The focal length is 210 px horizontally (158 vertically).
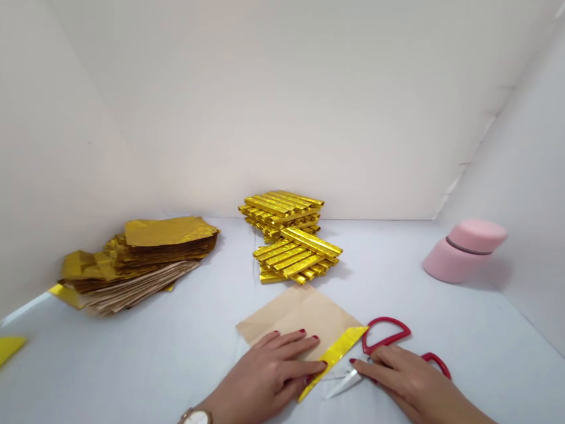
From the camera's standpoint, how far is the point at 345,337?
30.1 centimetres

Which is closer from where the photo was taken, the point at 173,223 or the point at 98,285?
the point at 98,285

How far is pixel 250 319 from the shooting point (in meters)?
0.324

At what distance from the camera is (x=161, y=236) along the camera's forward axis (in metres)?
0.444

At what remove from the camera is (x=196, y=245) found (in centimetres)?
46.9

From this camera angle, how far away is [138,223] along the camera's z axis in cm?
48.9

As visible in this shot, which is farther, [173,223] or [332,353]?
[173,223]

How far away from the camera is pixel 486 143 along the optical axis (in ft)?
1.435

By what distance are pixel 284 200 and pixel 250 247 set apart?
0.563 ft

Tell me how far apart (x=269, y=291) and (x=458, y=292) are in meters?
0.349

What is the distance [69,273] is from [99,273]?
0.045m

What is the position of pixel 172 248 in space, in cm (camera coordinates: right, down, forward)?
(-23.6, 10.3, 43.9)

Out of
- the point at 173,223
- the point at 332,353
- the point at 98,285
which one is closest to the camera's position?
the point at 332,353

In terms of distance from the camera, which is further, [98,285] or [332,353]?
[98,285]

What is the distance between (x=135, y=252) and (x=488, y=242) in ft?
2.115

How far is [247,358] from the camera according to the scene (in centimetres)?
26.9

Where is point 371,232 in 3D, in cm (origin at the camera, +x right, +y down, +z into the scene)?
(23.6, 7.3, 54.2)

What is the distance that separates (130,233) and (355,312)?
1.623 ft

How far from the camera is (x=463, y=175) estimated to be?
49.9 centimetres

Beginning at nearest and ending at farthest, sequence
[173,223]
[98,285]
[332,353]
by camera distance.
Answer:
[332,353] < [98,285] < [173,223]

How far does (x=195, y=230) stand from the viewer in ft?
1.665

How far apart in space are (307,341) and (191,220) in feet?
1.497

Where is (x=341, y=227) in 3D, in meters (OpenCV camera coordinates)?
(0.164, 0.057, 0.568)
